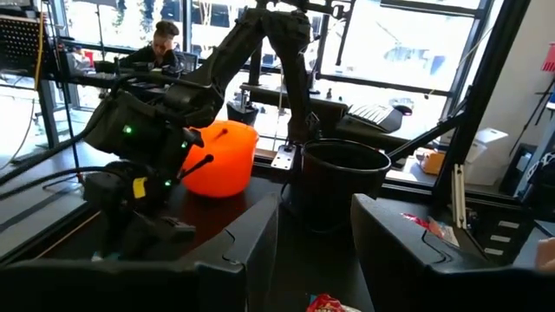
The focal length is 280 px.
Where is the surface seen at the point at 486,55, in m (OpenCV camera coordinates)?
(0.436, -0.219, 0.586)

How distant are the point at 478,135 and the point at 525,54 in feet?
2.732

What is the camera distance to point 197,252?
0.211ft

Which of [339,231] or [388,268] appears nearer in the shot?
[388,268]

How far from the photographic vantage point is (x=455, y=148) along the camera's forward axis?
66.4 cm

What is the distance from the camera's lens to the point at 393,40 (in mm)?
3025

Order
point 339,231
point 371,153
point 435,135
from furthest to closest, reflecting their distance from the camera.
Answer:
point 435,135 > point 371,153 > point 339,231

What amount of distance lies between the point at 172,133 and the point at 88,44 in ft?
12.104

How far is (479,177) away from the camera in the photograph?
9.822 feet

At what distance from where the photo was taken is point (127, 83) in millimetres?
1964

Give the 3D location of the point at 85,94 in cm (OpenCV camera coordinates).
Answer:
(-224.5, -74.7, 321.0)

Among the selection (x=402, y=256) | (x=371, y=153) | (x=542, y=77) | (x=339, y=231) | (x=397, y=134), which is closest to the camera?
(x=402, y=256)

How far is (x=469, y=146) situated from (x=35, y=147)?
10.685ft

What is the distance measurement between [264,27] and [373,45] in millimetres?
3002

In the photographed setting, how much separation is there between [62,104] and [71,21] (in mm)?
1182

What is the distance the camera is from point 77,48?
2.153 m

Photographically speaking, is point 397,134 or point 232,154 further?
point 397,134

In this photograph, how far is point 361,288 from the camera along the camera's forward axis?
0.422 metres

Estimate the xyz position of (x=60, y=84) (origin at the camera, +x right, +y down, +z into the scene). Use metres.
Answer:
(-1.551, -0.524, 1.961)

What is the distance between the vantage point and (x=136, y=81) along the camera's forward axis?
2.023 metres

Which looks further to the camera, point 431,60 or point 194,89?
point 431,60

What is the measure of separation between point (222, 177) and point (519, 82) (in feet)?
10.891

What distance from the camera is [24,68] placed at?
6.244ft
